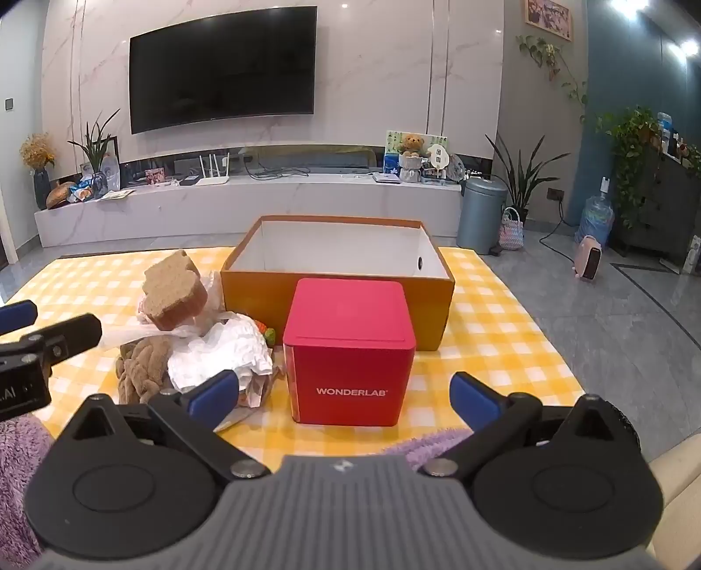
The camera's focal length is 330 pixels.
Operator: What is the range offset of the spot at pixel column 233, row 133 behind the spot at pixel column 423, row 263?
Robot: 1.23 m
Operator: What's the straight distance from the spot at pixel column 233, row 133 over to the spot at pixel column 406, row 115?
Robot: 1.07 m
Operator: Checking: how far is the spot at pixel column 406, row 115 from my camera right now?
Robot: 1.76 m
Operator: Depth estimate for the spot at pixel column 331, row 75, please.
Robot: 1.61 m
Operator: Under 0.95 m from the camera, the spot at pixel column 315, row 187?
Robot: no
